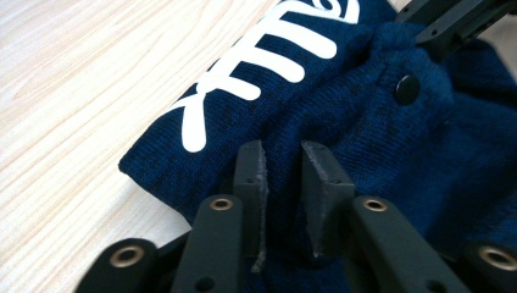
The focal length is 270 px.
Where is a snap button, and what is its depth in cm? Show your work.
Pixel: (407, 86)
Edges: (407, 75), (407, 104)
Span in pixels = 104 - 75 = 29 px
Physical span ≈ 1.3 cm
Depth = focal length × physical span / span in pixels = 270 × 1.3 / 29 = 12.1 cm
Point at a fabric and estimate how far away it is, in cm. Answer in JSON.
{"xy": [300, 84], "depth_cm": 10.8}
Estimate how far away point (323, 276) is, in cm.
10.0
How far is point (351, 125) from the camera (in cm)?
11.1
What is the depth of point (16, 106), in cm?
19.1
